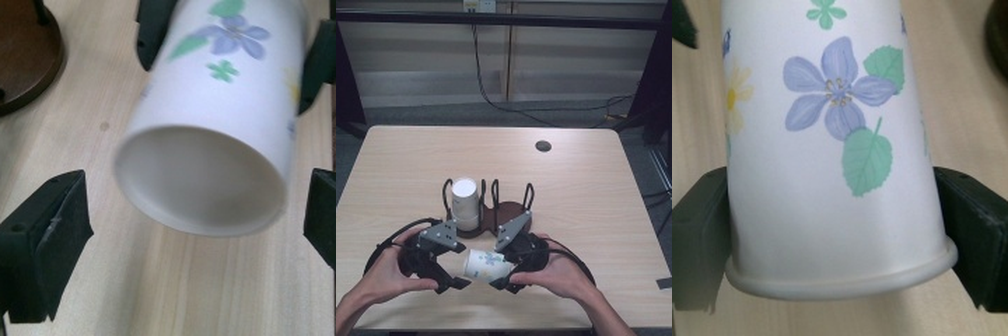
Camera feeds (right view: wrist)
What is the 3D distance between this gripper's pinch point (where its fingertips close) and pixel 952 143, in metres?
0.09

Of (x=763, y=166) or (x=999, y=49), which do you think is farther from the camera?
(x=999, y=49)

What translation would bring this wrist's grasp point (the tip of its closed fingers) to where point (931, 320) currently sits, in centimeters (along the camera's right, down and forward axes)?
(4.6, 6.4, 3.4)

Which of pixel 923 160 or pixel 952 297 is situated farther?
pixel 952 297

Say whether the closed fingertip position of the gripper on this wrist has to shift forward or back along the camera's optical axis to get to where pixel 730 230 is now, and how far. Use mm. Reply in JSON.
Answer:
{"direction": "back", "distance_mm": 40}

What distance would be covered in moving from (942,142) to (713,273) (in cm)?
14.1

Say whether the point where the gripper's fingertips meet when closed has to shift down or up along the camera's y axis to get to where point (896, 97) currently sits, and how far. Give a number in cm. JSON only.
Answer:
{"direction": "up", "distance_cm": 2.0}

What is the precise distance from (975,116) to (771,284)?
0.15 m

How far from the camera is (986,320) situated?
0.15 meters

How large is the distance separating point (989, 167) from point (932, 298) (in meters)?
0.07

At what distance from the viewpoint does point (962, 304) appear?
0.488 ft

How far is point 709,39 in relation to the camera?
7.44 inches

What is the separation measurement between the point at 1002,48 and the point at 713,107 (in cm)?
16.7

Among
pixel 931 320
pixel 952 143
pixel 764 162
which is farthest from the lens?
pixel 952 143

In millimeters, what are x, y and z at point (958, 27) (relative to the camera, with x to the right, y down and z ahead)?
(70, -85, 191)

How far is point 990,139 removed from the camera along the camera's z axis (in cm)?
17.1

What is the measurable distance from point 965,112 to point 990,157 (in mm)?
28

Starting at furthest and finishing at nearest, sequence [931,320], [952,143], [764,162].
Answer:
[952,143]
[931,320]
[764,162]

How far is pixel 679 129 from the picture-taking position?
17.1cm

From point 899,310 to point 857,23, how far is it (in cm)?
13.2

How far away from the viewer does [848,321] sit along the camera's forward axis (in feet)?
0.48

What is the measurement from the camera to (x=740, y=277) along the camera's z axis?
0.195 ft

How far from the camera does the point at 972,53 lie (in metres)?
0.19

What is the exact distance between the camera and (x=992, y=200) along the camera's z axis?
0.07 m

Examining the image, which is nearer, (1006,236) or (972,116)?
(1006,236)

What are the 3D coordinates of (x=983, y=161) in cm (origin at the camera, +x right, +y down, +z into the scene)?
(7.4, -0.3, 16.8)

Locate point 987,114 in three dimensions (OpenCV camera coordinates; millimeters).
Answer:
(80, -29, 176)
